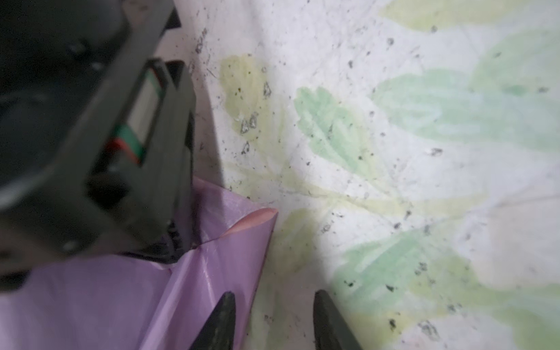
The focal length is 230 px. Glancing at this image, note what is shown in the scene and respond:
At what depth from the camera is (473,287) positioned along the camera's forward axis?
7.9 centimetres

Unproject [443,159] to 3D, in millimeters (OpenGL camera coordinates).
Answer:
(57, 5, -82)

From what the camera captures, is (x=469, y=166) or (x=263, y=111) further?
(x=263, y=111)

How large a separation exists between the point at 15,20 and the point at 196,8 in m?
0.11

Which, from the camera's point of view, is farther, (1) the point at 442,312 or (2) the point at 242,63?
(2) the point at 242,63

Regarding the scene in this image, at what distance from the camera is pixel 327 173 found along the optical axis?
0.327ft

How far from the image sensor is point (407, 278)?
0.287ft

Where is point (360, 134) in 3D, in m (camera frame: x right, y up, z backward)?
(0.032, 0.015, -0.093)

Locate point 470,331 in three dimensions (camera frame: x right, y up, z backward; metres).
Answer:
(0.065, -0.050, -0.080)

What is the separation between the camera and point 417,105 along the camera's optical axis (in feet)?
0.28

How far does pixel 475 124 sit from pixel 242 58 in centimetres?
10.1

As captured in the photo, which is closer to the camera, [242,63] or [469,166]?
[469,166]

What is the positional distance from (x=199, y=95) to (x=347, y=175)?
0.09m

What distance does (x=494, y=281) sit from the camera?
7.7 cm

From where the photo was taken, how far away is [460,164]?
0.08 meters

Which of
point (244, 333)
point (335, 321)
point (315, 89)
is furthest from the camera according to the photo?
point (244, 333)

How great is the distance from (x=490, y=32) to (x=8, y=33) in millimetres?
121

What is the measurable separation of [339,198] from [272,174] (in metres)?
0.03

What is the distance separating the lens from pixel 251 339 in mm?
120

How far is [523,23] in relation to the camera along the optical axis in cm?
7.2

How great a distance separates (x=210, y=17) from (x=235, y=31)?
1.9cm

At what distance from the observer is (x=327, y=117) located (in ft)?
0.32

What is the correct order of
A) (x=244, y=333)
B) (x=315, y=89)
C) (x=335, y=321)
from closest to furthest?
(x=335, y=321)
(x=315, y=89)
(x=244, y=333)
